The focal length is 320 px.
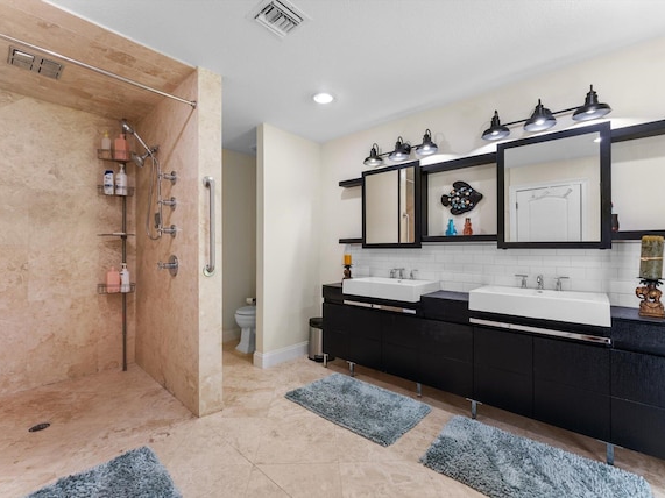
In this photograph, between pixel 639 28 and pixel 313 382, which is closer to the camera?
pixel 639 28

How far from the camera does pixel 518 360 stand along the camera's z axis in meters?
2.02

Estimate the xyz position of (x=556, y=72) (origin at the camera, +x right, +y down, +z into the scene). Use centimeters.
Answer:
(157, -124, 224)

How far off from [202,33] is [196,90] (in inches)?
16.9

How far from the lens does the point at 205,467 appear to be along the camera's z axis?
172cm

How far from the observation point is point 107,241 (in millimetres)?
3022

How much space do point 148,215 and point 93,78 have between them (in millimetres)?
1042

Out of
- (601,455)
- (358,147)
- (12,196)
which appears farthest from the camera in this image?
(358,147)

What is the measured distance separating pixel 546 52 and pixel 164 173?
112 inches

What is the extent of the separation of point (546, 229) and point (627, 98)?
914mm

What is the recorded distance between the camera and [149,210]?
271 cm

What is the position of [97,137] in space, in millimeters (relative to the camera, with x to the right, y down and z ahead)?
(-2172, -1027, 2942)

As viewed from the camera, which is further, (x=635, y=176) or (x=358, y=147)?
(x=358, y=147)

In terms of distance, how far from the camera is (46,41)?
1870mm

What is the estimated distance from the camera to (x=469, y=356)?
2.21 metres

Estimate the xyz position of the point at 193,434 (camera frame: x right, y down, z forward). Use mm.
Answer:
(-872, 1167, 2006)

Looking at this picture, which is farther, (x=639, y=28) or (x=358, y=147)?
(x=358, y=147)

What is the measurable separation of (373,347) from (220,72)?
2.45 m

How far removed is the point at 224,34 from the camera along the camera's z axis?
1877mm

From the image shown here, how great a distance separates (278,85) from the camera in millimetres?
2473

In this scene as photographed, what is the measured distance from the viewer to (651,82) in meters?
1.93

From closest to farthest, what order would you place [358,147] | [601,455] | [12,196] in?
[601,455], [12,196], [358,147]

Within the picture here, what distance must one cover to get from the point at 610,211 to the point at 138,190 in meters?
3.79
